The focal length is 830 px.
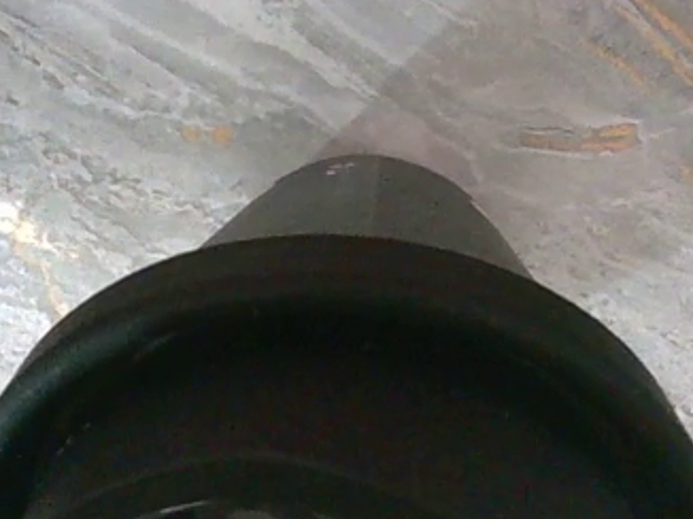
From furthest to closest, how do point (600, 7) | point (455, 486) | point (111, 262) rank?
point (111, 262) > point (600, 7) > point (455, 486)

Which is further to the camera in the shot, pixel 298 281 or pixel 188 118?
pixel 188 118

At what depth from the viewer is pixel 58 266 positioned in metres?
0.20

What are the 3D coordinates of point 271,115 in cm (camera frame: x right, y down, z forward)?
(-1.7, -3.1, 18.2)

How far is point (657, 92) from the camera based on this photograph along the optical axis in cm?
17.5

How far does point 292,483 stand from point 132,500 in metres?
0.01

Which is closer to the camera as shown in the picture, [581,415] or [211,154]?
[581,415]

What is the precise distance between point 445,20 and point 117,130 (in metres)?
0.07

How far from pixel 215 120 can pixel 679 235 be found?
10.5 centimetres

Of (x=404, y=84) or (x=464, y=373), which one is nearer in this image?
(x=464, y=373)

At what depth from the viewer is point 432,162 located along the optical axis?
183 millimetres

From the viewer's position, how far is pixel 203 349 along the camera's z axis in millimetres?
77

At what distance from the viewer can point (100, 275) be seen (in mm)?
198

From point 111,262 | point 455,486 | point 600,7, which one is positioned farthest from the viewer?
point 111,262

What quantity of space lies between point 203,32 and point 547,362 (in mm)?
125

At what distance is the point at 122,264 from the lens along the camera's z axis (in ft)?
0.64

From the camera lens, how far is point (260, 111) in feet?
0.60

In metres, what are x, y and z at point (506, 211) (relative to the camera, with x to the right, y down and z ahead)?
(0.035, -0.010, 0.186)

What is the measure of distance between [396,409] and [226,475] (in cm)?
1.5

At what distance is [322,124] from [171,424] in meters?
0.12

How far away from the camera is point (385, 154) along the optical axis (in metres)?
0.18

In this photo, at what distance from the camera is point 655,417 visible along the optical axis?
80 millimetres

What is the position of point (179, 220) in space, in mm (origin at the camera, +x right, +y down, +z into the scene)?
(-39, -9, 192)
